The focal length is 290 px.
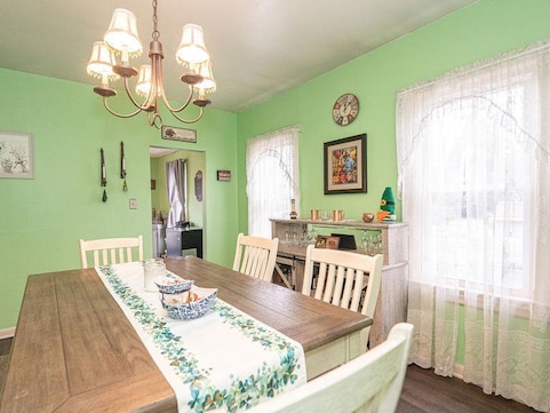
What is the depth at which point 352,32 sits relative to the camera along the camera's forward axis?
2319 mm

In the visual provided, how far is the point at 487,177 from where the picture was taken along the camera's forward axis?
195 centimetres

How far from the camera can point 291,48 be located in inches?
98.7

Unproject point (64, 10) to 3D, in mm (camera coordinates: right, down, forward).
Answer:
(-1419, -1310, 1843)

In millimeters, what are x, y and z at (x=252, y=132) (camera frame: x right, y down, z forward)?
(-340, -1016, 3967)

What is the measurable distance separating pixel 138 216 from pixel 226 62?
200 centimetres

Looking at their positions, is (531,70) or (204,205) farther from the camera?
(204,205)

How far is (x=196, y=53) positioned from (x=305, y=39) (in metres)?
1.35

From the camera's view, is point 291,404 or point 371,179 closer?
point 291,404

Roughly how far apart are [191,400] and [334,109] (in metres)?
2.77

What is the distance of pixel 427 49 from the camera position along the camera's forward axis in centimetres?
227

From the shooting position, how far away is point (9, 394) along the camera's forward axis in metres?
0.61

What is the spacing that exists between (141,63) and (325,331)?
2762 millimetres

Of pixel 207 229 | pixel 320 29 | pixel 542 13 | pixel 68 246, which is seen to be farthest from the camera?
pixel 207 229

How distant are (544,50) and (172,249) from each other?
15.2 ft

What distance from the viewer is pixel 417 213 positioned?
2271 millimetres

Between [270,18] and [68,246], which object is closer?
[270,18]

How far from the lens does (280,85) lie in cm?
330

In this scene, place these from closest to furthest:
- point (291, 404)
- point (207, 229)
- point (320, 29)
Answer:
point (291, 404) → point (320, 29) → point (207, 229)

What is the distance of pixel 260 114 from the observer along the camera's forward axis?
3832 mm

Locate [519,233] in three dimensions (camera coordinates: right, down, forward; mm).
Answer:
(1445, 167, 1852)

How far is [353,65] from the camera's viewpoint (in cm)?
275

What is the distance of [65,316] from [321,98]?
2.83 metres
